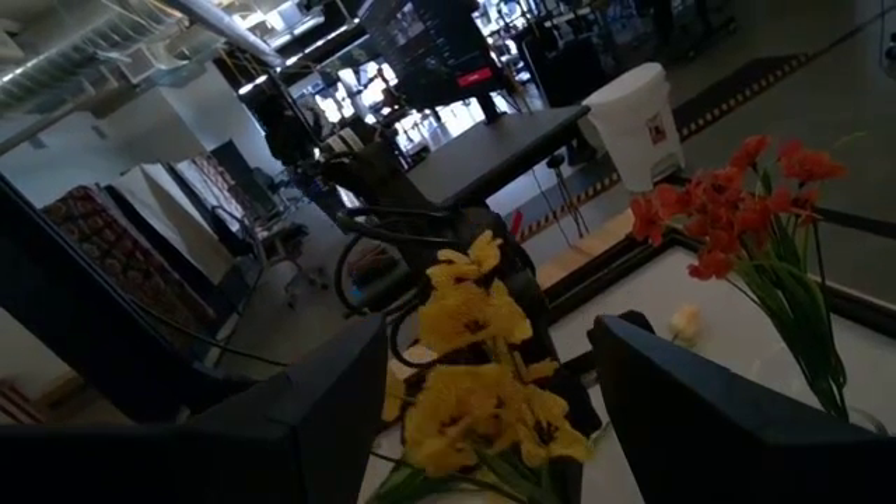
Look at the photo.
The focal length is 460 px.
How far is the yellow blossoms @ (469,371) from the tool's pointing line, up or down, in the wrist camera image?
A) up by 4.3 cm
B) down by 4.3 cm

B

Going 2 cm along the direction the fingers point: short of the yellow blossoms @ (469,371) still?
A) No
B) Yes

B

